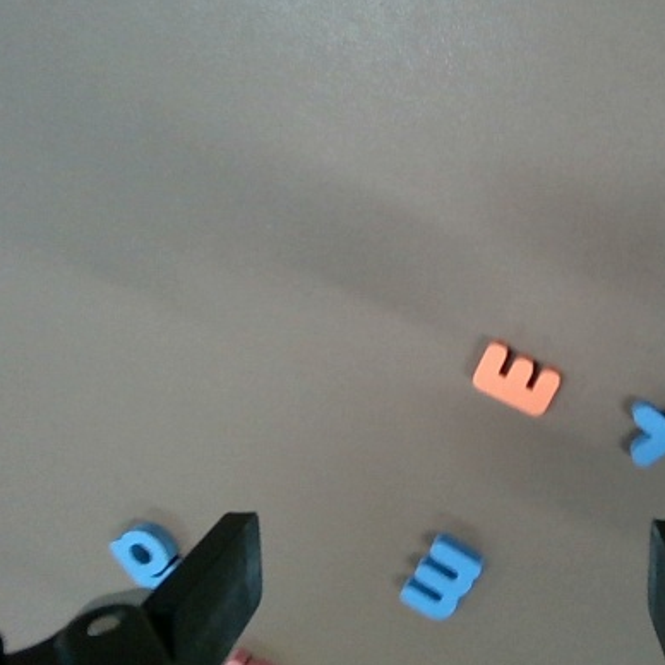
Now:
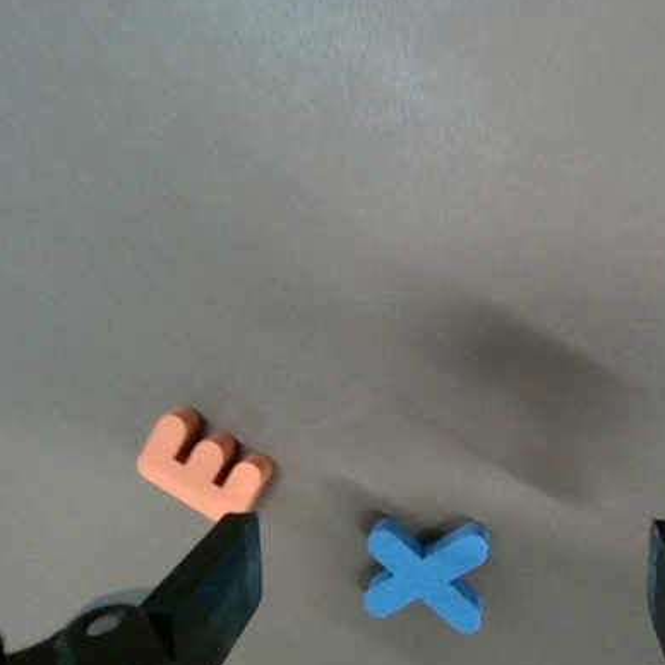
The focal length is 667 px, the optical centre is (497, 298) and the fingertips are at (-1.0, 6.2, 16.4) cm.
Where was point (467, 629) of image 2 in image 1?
out of view
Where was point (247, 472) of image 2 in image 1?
[549, 378]
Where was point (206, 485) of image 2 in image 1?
[520, 389]
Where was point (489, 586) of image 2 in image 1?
out of view
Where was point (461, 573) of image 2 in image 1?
out of view
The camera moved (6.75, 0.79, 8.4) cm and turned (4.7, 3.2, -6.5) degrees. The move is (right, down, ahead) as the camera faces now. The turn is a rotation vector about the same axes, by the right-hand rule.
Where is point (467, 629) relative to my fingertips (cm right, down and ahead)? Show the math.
Same point in image 1: out of view, so can't triangulate
Estimated depth ≈ 17.9 cm
Right of the camera = (x - centre x) · depth / focal length = (467 - 497) · 17.9 / 667 = -0.8 cm
Down from the camera = (y - centre y) · depth / focal length = (629 - 298) · 17.9 / 667 = 8.9 cm
From the fingertips = (right, down, depth) - fingertips = (-0.8, 8.9, 17.9) - (-1.0, 6.2, 16.4) = (0.2, 2.7, 1.5) cm
Between the fingers? no
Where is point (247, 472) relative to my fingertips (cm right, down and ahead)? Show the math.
Same point in image 1: (549, 378)
Lens distortion: small
Corrected for the turn = (549, 378) rotated by (-4.7, -3.2, 6.5) degrees = (500, 437)
Disparity in x = 500 - 247 = 253 px
Pixels from centre = 500 - 497 = 3 px
Depth = (focal length · move right - pixels from centre · move ahead) / disparity = (667 · 6.75 - 3 · 8.4) / 253 = (4502.25 - 25.2) / 253 = 4477.05 / 253 = 17.7 cm
Right of the camera = (x - centre x) · depth / focal length = (247 - 497) · 17.7 / 667 = -6.6 cm
Down from the camera = (y - centre y) · depth / focal length = (472 - 298) · 17.7 / 667 = 4.6 cm
From the fingertips = (right, down, depth) - fingertips = (-6.6, 4.6, 17.7) - (-1.0, 6.2, 16.4) = (-5.6, -1.6, 1.3) cm
Between the fingers? no
